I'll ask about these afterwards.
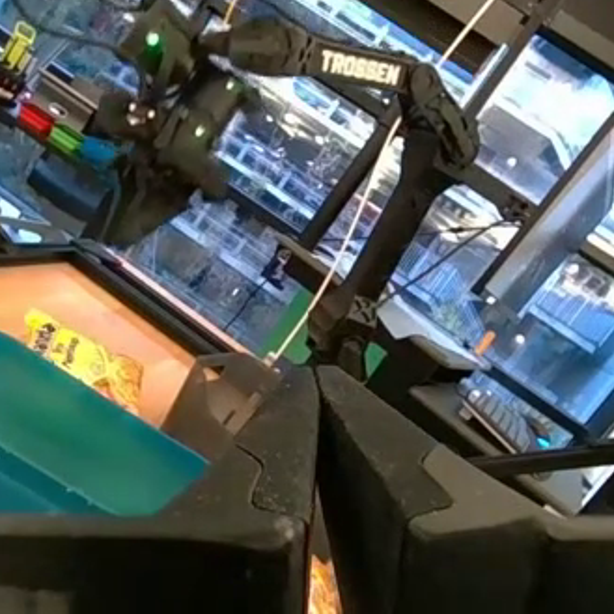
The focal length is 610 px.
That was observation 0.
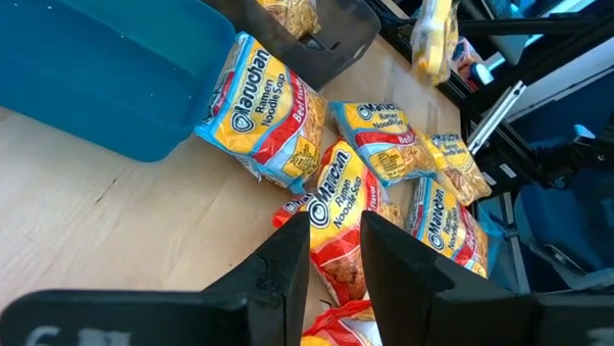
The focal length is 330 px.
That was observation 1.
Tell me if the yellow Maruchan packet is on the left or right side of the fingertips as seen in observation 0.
left

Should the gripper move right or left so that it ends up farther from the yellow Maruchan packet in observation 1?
left

